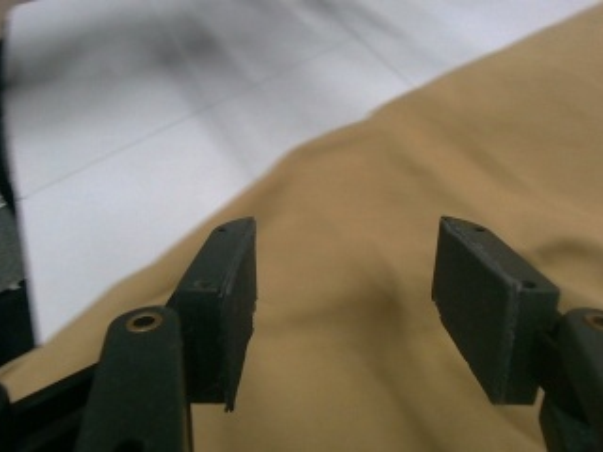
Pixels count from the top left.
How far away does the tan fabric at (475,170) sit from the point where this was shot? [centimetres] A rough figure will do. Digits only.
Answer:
17
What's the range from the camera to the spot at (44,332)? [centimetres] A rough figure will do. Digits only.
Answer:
17
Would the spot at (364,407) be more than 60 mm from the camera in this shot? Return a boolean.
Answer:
true
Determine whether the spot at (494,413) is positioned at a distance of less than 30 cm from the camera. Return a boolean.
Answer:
true
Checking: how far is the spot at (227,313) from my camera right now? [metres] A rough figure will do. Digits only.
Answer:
0.07
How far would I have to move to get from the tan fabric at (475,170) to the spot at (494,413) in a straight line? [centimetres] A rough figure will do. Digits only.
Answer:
9
